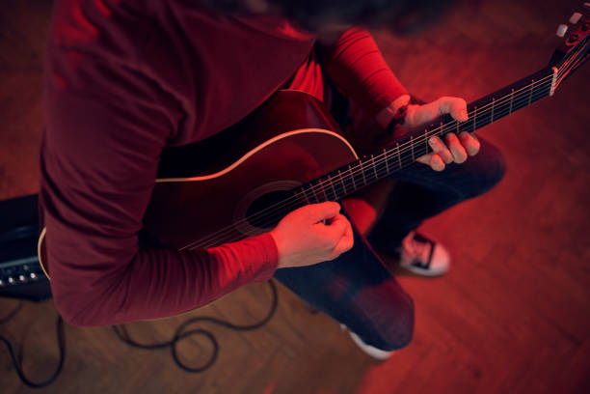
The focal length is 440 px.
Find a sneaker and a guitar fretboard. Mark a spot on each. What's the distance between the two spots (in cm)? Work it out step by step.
Sneaker: pixel (423, 256), depth ≈ 105.5 cm
Guitar fretboard: pixel (422, 135), depth ≈ 68.6 cm
Gap in the image plane ≈ 26.3 cm
Depth gap = 105.5 - 68.6 = 36.9 cm
Distance = √(gap in the image plane² + depth gap²) = √(26.3² + 36.9²) = 45.3 cm
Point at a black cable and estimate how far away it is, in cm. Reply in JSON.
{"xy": [203, 332], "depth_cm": 104.5}
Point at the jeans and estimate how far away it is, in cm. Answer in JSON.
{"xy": [363, 267], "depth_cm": 77.3}
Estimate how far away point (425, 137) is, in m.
0.69
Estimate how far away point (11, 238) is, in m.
0.81
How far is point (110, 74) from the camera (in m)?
0.45
